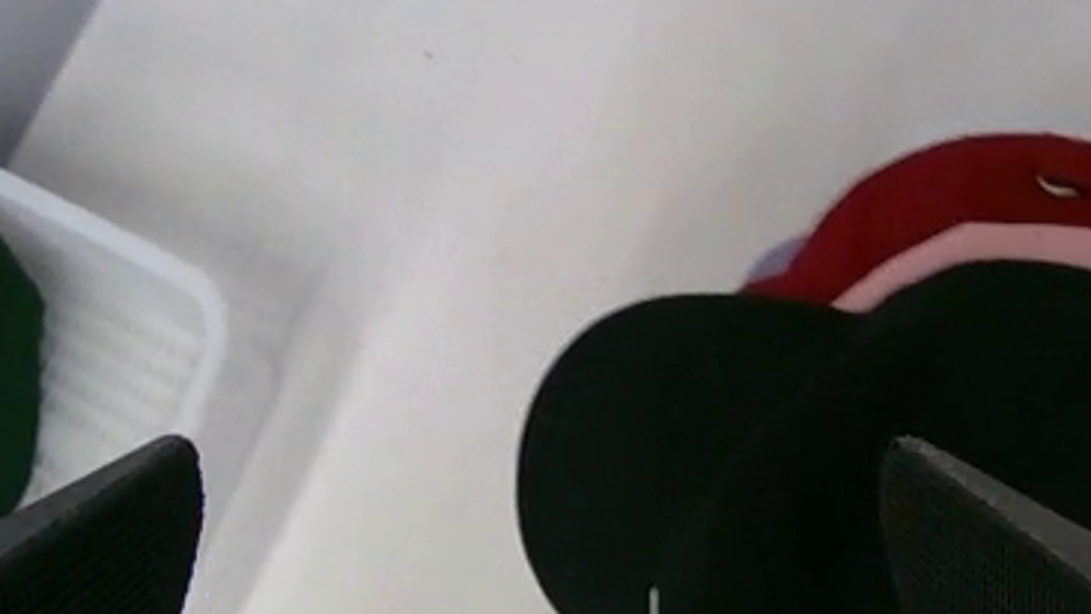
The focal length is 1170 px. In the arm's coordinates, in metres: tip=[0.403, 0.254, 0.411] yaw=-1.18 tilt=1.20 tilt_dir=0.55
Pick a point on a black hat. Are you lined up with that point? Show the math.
Black hat: at (707, 433)
Spot straight below the gripper: (763, 532)
Error right in the picture: about -0.028 m
Error up in the picture: about 0.037 m
Picture right, in the arm's axes = (cos(yaw), sin(yaw)) = (cos(-1.18), sin(-1.18)) = (0.381, -0.925)
Picture up, in the arm's axes = (-sin(yaw), cos(yaw)) = (0.925, 0.381)
Move = error right * picture right + error up * picture up = -0.028 * (0.381, -0.925) + 0.037 * (0.925, 0.381) = (0.024, 0.040) m
Goal = tip + move = (0.403, 0.254) + (0.024, 0.040) = (0.427, 0.294) m
Length of the move = sqrt(0.024^2 + 0.040^2) = 0.047 m
Lined up (within 0.02 m)? 0.047 >= 0.02, so no
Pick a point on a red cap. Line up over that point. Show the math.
Red cap: at (1059, 180)
Spot straight below the gripper: (763, 532)
Error right in the picture: about 0.075 m
Error up in the picture: about 0.090 m
Picture right, in the arm's axes = (cos(yaw), sin(yaw)) = (cos(-1.18), sin(-1.18)) = (0.381, -0.925)
Picture up, in the arm's axes = (-sin(yaw), cos(yaw)) = (0.925, 0.381)
Move = error right * picture right + error up * picture up = 0.075 * (0.381, -0.925) + 0.090 * (0.925, 0.381) = (0.112, -0.035) m
Goal = tip + move = (0.403, 0.254) + (0.112, -0.035) = (0.515, 0.219) m
Length of the move = sqrt(0.112^2 + (-0.035)^2) = 0.117 m
Lined up to begin with (within 0.02 m)? 0.117 >= 0.02, so no
